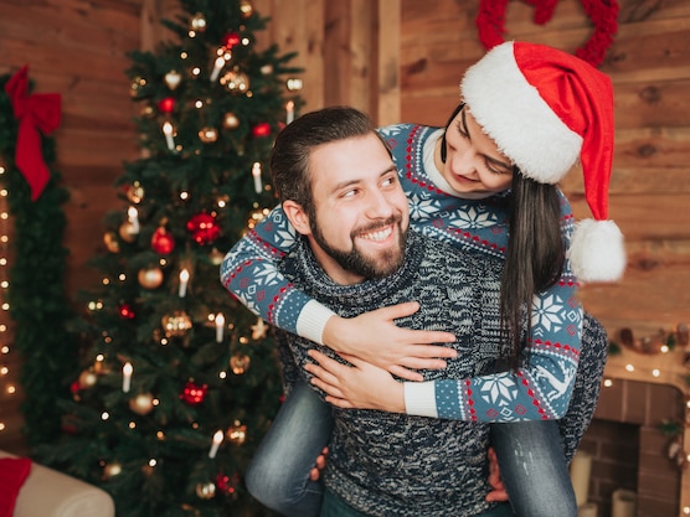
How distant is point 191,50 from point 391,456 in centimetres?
184

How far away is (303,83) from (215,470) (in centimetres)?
196

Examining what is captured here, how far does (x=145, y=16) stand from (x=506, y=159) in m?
3.18

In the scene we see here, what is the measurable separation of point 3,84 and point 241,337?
164cm

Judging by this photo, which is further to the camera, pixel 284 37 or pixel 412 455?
pixel 284 37

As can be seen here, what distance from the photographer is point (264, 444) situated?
174cm

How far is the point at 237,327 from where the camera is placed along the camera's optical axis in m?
2.58

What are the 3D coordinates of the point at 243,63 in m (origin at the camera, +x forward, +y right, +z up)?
(2.72, -0.39, 0.75)

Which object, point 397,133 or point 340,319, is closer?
point 340,319

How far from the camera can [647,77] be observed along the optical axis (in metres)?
2.71

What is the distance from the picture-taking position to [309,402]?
1.72 metres

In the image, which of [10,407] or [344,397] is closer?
[344,397]

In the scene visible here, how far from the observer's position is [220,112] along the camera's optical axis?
2614 millimetres

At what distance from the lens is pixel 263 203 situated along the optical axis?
267 cm

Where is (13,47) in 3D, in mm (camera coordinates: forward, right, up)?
(3277, -1554, 987)

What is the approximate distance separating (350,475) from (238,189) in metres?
1.36

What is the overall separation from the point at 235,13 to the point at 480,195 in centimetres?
157

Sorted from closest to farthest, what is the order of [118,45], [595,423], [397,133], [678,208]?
[397,133] < [678,208] < [595,423] < [118,45]

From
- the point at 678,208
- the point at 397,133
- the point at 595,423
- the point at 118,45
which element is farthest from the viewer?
the point at 118,45

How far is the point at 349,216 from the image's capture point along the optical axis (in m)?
1.41

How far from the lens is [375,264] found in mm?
1414

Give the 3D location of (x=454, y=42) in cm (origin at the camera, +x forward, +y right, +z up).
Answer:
(309, 48, 94)

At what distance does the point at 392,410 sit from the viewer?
141cm
